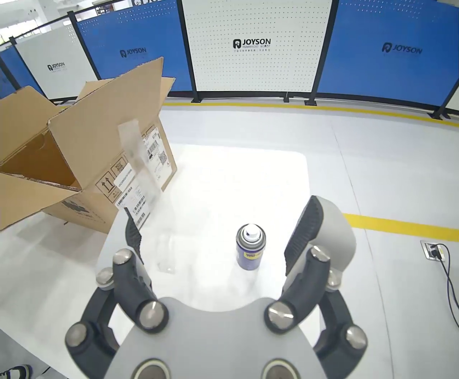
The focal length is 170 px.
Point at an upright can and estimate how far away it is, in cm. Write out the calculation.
Position in the image: (251, 247)
Edge pixels: (236, 246), (265, 246)
Size in pixels = 265 - 236 = 29 px
Physical size: about 4.4 cm
Depth = focal length * physical size / size in pixels = 170 * 4.4 / 29 = 25.8 cm
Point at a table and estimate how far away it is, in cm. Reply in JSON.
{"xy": [232, 173], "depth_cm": 46.3}
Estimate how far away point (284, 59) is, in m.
1.841
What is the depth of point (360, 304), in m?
0.768
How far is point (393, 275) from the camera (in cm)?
83.0
